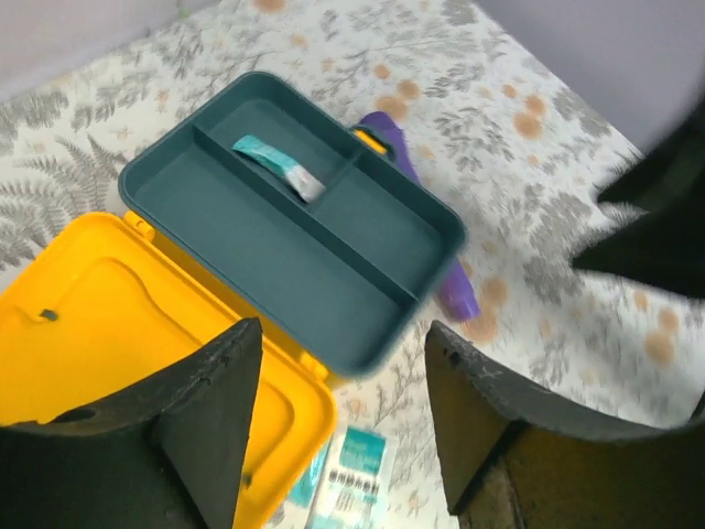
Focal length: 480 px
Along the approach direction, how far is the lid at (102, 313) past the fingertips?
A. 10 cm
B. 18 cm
A
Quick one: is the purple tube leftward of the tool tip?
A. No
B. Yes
A
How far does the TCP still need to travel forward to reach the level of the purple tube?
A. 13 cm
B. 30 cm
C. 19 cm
C
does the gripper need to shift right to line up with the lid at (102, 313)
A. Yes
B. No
B
